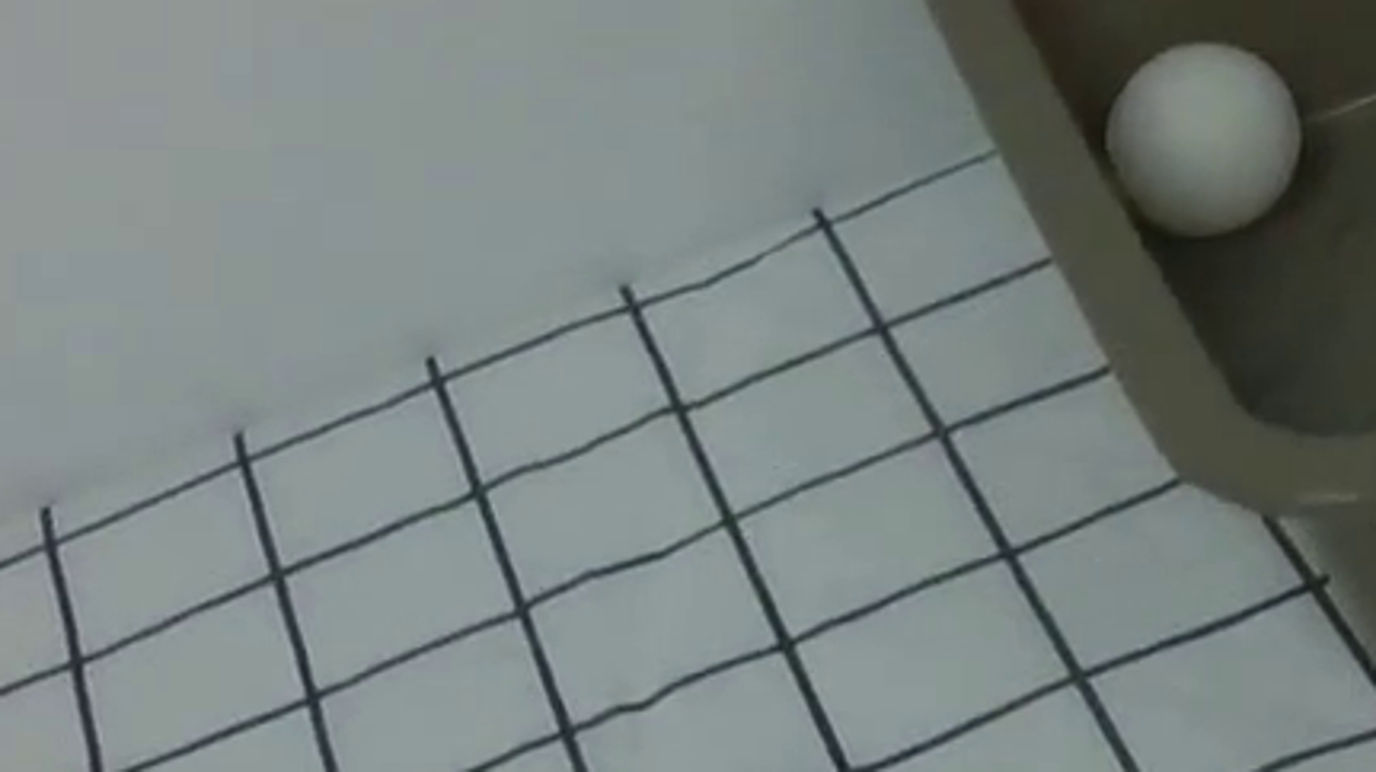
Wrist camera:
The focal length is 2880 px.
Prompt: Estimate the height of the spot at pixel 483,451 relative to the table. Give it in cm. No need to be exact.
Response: Roughly 0 cm

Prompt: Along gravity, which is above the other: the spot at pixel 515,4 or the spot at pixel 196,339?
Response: The spot at pixel 515,4

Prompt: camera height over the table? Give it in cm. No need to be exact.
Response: Roughly 40 cm

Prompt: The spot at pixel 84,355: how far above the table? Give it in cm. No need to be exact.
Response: Roughly 3 cm

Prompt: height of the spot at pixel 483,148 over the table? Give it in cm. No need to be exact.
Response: Roughly 5 cm

